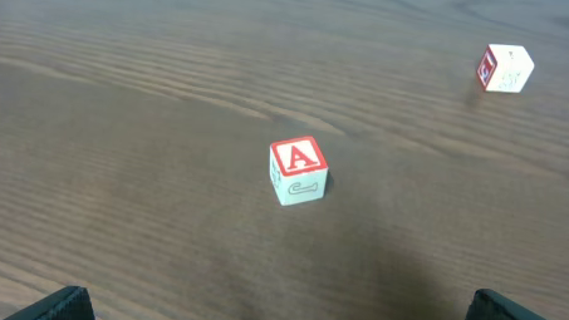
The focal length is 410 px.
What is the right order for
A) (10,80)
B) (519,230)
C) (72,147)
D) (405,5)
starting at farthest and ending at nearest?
(405,5) → (10,80) → (72,147) → (519,230)

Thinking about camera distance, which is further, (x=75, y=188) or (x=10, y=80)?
(x=10, y=80)

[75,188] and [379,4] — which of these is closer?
[75,188]

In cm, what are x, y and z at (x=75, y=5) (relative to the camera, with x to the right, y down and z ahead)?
(-22.6, -16.7, 43.7)

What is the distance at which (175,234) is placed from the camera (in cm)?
25.0

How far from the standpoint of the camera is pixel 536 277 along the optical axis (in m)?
0.24

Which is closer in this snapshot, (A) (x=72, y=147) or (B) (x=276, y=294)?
(B) (x=276, y=294)

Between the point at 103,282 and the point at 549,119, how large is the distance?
1.161ft

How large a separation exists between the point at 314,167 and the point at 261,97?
11.3cm

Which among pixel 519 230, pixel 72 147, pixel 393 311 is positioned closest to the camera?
pixel 393 311

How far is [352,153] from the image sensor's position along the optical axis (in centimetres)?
30.2

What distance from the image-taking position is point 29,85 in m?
0.34

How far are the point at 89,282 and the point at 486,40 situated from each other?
0.41 metres

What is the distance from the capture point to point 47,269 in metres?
0.23

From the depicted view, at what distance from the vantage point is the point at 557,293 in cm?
23.4

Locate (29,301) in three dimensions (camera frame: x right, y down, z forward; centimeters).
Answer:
(-13.9, 7.7, 21.6)

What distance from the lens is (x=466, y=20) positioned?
0.44m

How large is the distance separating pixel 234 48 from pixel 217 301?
0.25 metres

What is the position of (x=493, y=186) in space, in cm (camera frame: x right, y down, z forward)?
(14.6, 1.9, 28.7)

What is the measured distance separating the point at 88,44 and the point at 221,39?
0.13 m

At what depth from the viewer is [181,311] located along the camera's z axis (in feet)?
0.71

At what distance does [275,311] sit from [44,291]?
129mm

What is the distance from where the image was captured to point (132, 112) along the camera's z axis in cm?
32.4
